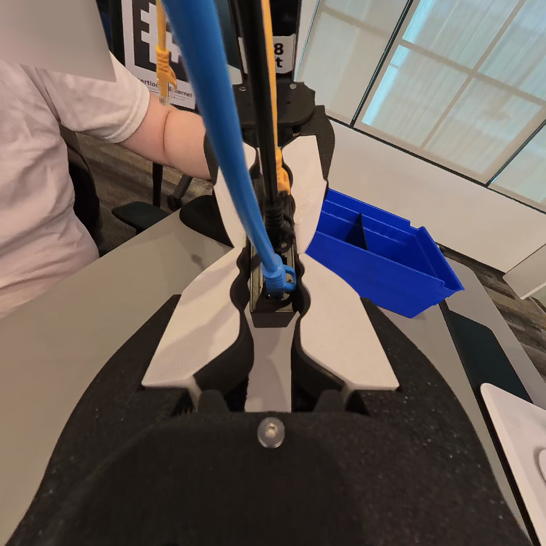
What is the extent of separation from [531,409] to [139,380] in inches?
21.85

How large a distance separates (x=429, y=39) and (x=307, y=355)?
3058mm

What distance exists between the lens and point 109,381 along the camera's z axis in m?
0.06

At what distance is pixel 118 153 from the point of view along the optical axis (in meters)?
2.02

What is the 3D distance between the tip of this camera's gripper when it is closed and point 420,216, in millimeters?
3153

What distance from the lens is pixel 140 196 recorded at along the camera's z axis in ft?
5.55

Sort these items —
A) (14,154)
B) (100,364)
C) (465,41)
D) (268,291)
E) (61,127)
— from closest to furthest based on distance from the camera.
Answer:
(268,291)
(100,364)
(14,154)
(61,127)
(465,41)

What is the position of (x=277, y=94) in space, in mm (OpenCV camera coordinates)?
(3, -140, 180)

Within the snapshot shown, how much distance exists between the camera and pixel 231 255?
0.393 feet

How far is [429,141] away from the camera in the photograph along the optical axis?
2.34 meters

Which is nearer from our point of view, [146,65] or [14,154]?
[14,154]

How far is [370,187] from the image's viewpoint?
265.8 centimetres

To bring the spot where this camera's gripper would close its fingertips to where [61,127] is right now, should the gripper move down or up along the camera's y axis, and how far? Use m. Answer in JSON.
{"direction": "up", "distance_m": 0.297}

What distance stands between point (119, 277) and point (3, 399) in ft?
0.50

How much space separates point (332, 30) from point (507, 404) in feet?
9.72

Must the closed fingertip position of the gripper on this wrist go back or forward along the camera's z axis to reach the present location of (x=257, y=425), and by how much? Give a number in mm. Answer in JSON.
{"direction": "back", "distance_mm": 93}

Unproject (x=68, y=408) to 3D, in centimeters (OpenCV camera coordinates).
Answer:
(-17.5, 11.6, 19.6)

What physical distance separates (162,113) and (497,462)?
670 mm

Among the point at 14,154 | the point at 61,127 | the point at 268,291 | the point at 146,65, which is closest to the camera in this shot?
the point at 268,291

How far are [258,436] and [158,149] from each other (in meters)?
0.46

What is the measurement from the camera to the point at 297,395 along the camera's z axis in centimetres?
26.2

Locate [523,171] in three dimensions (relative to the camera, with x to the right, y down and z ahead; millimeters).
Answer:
(2473, -1005, 2265)

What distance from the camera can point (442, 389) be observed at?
2.41 inches

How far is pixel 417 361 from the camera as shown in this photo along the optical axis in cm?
6.8

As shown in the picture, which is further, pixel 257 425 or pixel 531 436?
pixel 531 436

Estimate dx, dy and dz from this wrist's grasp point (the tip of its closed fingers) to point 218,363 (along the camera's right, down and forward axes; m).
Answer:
(-0.015, 0.036, -0.076)

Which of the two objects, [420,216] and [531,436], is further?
[420,216]
